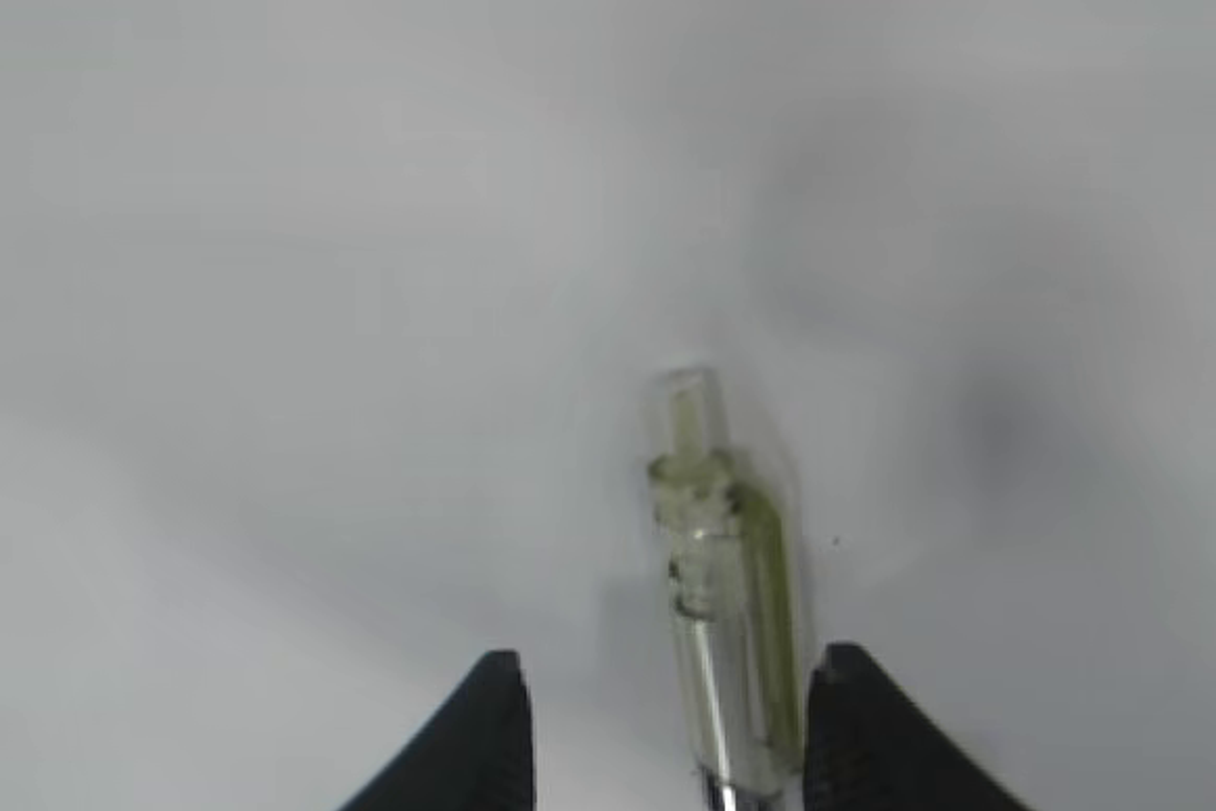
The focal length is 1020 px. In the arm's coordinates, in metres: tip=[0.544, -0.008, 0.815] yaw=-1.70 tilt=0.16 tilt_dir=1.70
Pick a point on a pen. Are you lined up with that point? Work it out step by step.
Pen: pixel (732, 753)
Going straight down, the gripper lands at: (676, 617)
Offset right in the picture ≈ 0.009 m
Offset up in the picture ≈ -0.020 m
Picture right, in the arm's axes = (cos(yaw), sin(yaw)) = (cos(-1.70), sin(-1.70)) = (-0.129, -0.992)
Picture up, in the arm's axes = (-sin(yaw), cos(yaw)) = (0.992, -0.129)
Move = offset right × picture right + offset up × picture up = 0.009 × (-0.129, -0.992) + (-0.020) × (0.992, -0.129) = (-0.021, -0.006) m
Target = tip + move = (0.544, -0.008) + (-0.021, -0.006) = (0.523, -0.014) m
Distance to move = √((-0.021)² + (-0.006)²) = 0.022 m
Lined up (within 0.02 m)? 0.022 ≥ 0.02, so no
